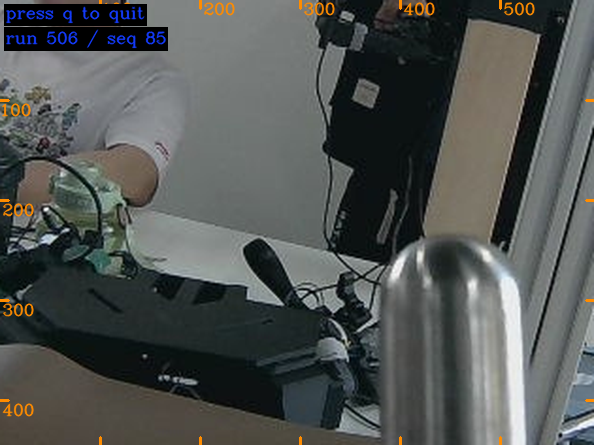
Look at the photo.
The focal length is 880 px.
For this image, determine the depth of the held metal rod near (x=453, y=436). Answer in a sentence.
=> The estimated depth of the held metal rod near (x=453, y=436) from the camera is 10.9 cm.
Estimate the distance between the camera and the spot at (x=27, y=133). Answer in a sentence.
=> The spot at (x=27, y=133) appears at a camera distance of 159.3 cm.
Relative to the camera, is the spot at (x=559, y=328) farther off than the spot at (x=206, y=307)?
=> no
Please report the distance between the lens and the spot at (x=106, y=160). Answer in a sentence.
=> The camera sees the spot at (x=106, y=160) at a depth of 139.8 cm.
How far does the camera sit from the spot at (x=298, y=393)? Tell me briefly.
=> The depth of the spot at (x=298, y=393) is 70.0 cm.
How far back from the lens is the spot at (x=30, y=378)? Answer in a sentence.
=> From the viewpoint of this photo, the spot at (x=30, y=378) is 65.0 cm away.
